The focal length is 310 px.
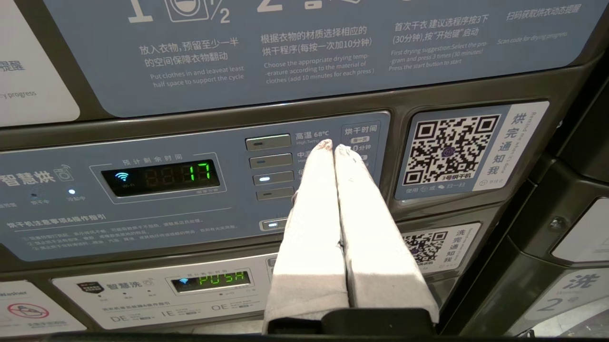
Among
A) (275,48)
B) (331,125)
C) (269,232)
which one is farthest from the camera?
(269,232)

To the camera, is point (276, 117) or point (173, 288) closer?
point (276, 117)

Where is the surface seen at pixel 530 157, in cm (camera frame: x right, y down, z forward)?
(22.2, -1.6, 30.2)

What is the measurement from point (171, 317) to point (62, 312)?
0.391 ft

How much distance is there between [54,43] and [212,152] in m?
0.109

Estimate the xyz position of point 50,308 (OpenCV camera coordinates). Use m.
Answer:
(-0.291, 0.154, 0.350)

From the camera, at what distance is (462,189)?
0.310 m

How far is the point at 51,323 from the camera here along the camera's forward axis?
37.3 centimetres

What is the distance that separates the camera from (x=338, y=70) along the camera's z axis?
8.07 inches

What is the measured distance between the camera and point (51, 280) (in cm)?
31.5

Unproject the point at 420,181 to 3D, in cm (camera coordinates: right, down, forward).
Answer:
(10.9, 0.7, 29.2)

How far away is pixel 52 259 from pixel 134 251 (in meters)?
0.076

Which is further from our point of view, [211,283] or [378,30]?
[211,283]

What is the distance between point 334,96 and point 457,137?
120mm

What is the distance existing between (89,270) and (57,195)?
10.8cm

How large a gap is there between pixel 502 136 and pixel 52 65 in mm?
334

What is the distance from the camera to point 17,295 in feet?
1.068

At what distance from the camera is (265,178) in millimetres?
258

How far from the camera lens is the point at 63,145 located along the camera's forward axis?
0.215m

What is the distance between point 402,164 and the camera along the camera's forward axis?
0.896 feet

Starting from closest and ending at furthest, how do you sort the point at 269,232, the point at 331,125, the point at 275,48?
the point at 275,48, the point at 331,125, the point at 269,232

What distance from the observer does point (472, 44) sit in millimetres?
208

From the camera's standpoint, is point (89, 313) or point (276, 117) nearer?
point (276, 117)
